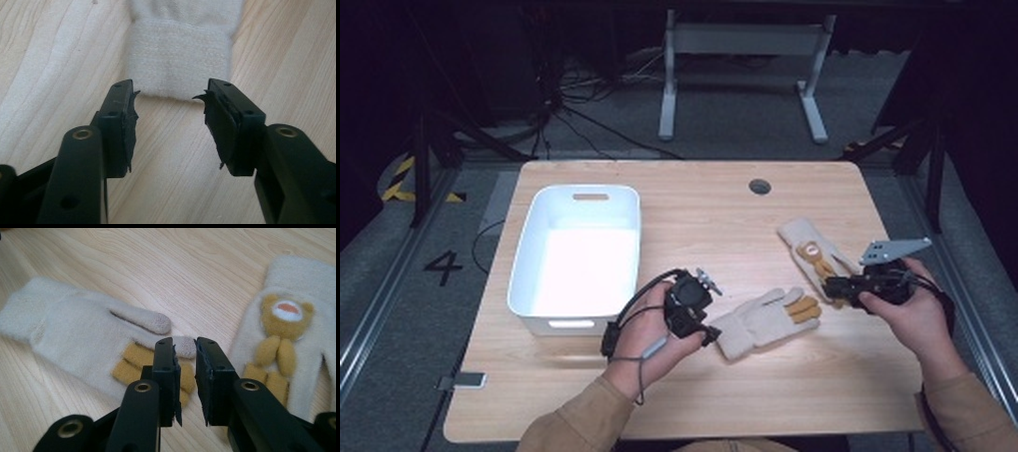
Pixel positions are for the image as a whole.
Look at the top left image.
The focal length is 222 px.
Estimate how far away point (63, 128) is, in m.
0.150
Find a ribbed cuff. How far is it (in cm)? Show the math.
Location: (179, 56)
Edge pixels: (127, 53), (229, 68)
Apparent span = sqrt((229 - 127)^2 + (68 - 53)^2) = 103 px
Actual span ≈ 8.1 cm
Depth = focal length * actual span / apparent span = 222 * 8.1 / 103 = 17.5 cm
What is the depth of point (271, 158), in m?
0.069
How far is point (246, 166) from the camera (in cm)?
8.3
